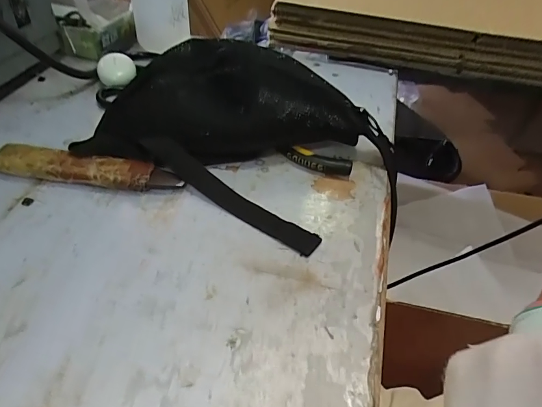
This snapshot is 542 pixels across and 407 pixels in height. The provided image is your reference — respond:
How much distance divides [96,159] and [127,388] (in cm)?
22.4

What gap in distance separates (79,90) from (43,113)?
73 mm

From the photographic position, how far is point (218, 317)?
29.4 cm

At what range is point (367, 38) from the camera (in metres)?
0.588

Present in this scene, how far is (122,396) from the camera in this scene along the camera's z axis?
0.252 m

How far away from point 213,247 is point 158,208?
0.242ft

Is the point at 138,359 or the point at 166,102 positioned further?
the point at 166,102

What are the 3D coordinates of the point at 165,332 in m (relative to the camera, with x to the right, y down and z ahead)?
(-0.075, 0.091, 0.281)

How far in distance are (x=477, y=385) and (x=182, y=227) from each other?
0.253m

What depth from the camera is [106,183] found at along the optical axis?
0.375 metres

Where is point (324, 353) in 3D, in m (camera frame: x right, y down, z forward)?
(0.038, 0.105, 0.277)

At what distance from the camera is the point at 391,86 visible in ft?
1.794

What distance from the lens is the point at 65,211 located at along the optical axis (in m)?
0.357

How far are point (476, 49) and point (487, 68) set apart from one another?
0.034 metres

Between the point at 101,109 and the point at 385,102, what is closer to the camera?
the point at 101,109

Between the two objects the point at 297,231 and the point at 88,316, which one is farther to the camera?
the point at 297,231

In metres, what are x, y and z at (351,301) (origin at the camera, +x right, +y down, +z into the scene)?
(0.063, 0.076, 0.308)

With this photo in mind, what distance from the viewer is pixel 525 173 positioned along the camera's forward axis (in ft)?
3.573

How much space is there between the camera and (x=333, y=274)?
0.326 meters

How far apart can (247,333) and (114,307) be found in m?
0.099

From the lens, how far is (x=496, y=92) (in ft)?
3.354

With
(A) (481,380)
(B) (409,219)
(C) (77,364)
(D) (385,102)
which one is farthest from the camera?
(B) (409,219)

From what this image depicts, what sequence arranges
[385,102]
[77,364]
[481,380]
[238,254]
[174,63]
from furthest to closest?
[385,102] → [174,63] → [238,254] → [77,364] → [481,380]
